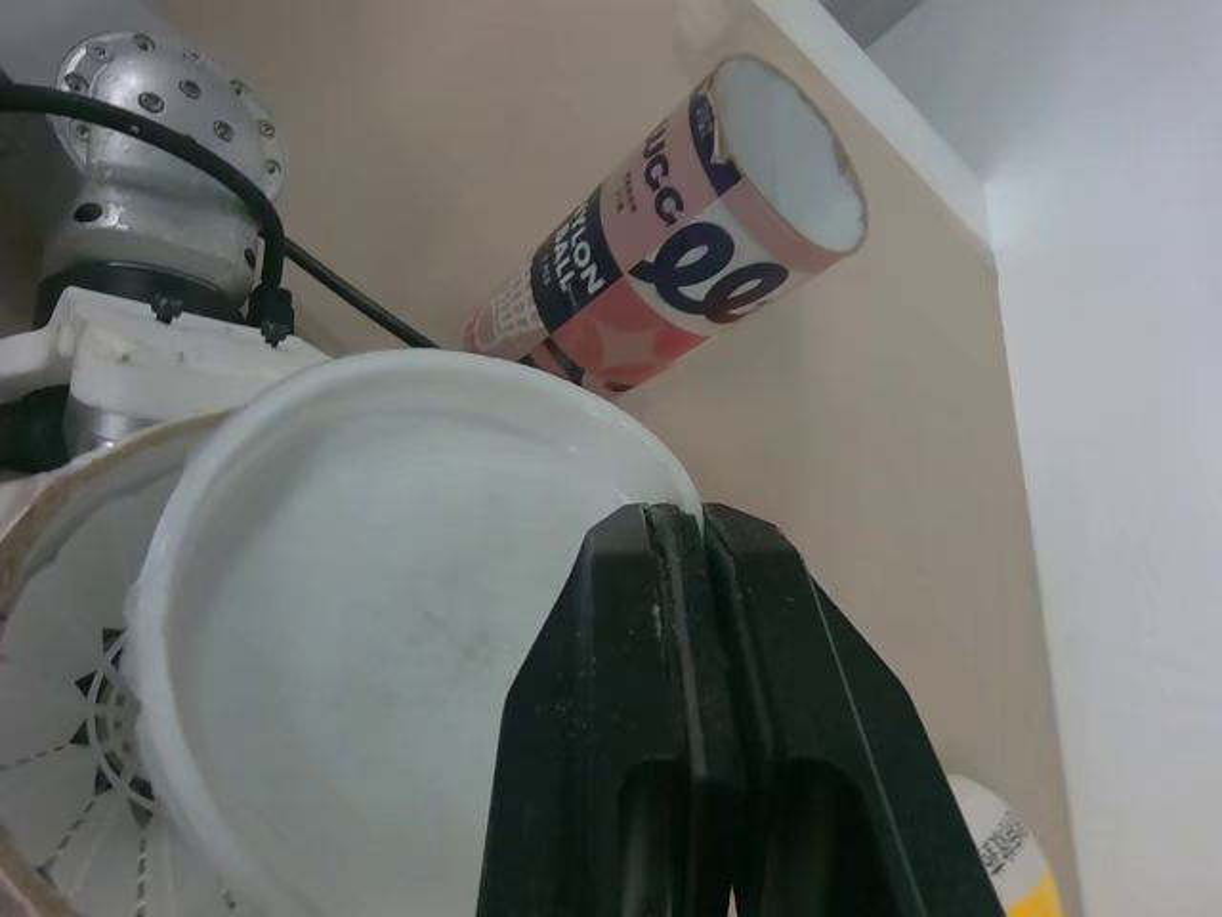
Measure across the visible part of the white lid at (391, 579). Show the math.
Actual size: about 6.4 cm
Opposite edges: (224, 874), (514, 365)
Size in pixels = sqrt((514 - 224)^2 + (874 - 365)^2) = 586 px
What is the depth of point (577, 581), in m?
0.07
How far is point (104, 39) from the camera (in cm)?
19.8
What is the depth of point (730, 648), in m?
0.07
